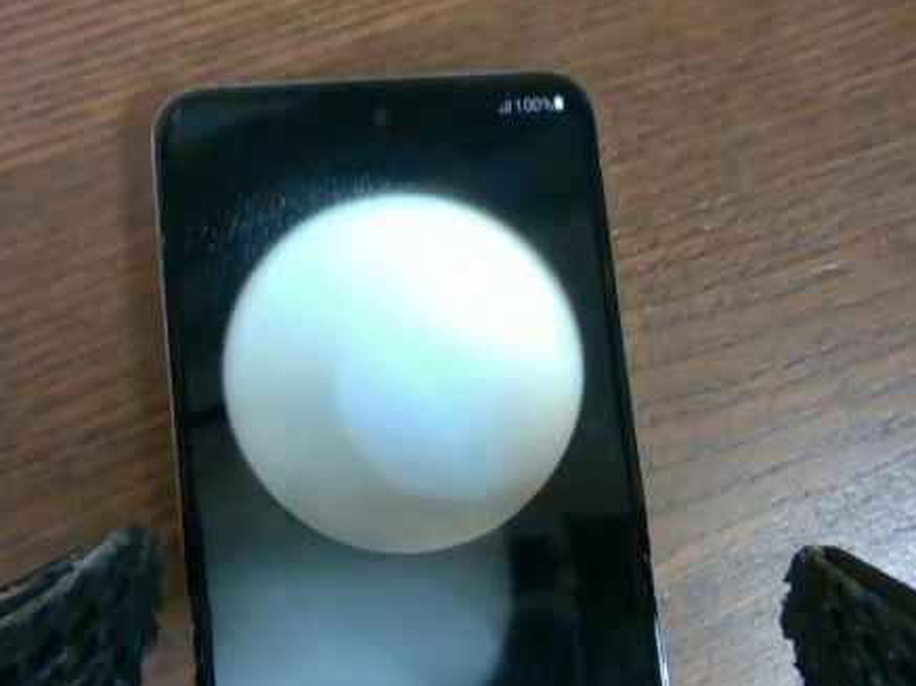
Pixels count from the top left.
the phone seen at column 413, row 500 lateral displacement from the fingertips (cm; count right as positive)	-1
